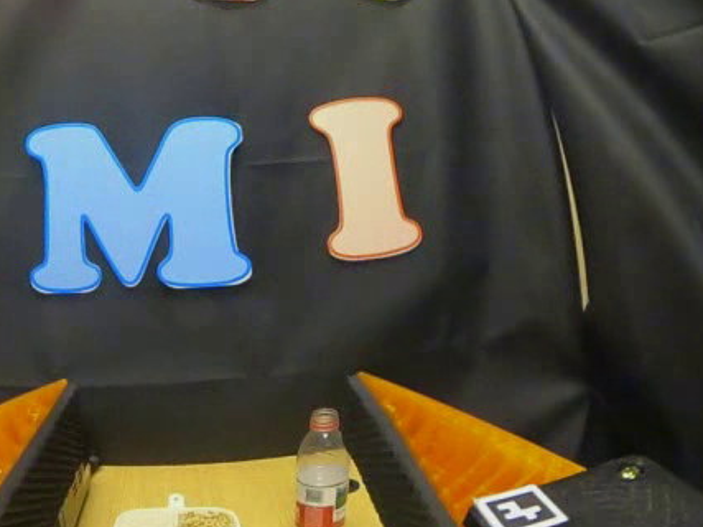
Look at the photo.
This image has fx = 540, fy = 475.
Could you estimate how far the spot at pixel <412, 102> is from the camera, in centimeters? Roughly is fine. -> 89
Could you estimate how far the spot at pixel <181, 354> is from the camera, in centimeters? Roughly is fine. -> 76
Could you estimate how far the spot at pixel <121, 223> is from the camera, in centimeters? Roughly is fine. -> 72
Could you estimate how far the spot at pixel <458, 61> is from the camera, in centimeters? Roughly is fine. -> 93
